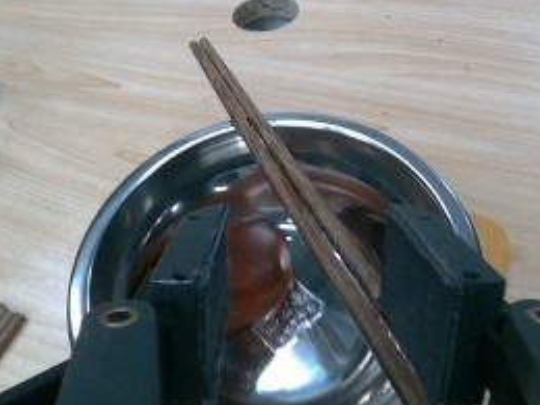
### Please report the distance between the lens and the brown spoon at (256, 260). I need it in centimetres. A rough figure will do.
18 centimetres

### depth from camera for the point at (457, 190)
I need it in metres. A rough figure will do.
0.22 metres

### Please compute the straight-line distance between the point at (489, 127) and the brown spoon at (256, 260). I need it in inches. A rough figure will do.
6 inches

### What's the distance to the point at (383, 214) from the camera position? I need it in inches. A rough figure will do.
7 inches

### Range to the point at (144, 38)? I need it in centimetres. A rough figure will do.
33 centimetres

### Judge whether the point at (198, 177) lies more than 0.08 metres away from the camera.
yes

